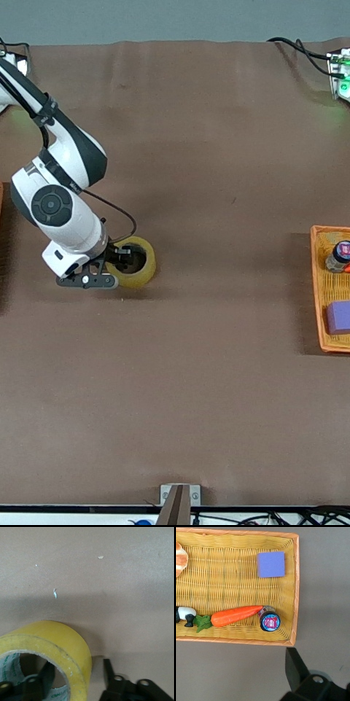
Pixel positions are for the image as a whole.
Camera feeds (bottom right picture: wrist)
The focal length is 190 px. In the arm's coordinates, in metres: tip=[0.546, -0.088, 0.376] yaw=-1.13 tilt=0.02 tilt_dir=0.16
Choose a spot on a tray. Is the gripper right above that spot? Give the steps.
Tray: at (225, 579)
Going straight down, the gripper lands at: (236, 599)
Offset right in the picture ≈ -0.030 m
Offset up in the picture ≈ 0.057 m
Picture right, in the arm's axes = (cos(yaw), sin(yaw)) = (cos(-1.13), sin(-1.13)) = (0.427, -0.904)
Picture up, in the arm's axes = (-sin(yaw), cos(yaw)) = (0.904, 0.427)
Move = offset right × picture right + offset up × picture up = -0.030 × (0.427, -0.904) + 0.057 × (0.904, 0.427) = (0.039, 0.051) m
Goal = tip + move = (0.546, -0.088) + (0.039, 0.051) = (0.585, -0.037) m
Distance to move = √(0.039² + 0.051²) = 0.064 m
Lined up (within 0.02 m)? 0.064 ≥ 0.02, so no
